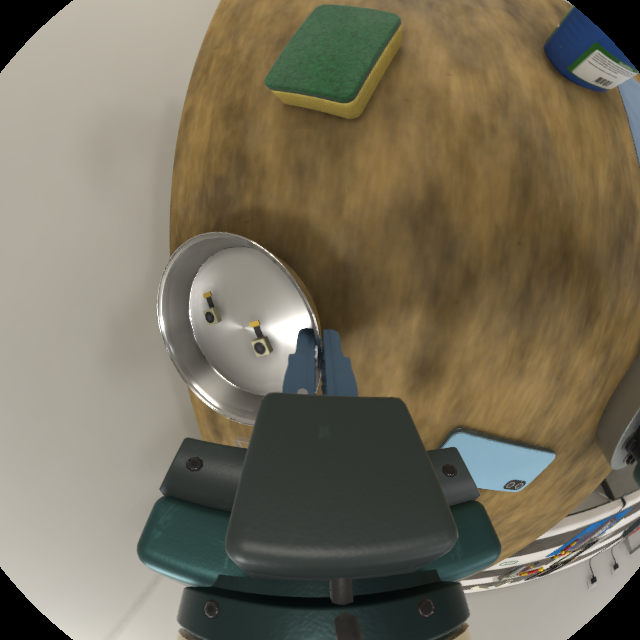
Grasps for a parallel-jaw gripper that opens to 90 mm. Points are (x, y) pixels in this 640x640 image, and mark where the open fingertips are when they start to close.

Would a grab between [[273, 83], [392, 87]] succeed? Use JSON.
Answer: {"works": true}

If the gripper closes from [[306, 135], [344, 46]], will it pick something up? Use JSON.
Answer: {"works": false, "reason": "finger_hits_object"}

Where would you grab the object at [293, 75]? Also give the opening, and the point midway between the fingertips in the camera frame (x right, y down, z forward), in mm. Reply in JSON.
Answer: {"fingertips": [[272, 97], [393, 82]], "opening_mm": 88, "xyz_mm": [7, -161, 113]}

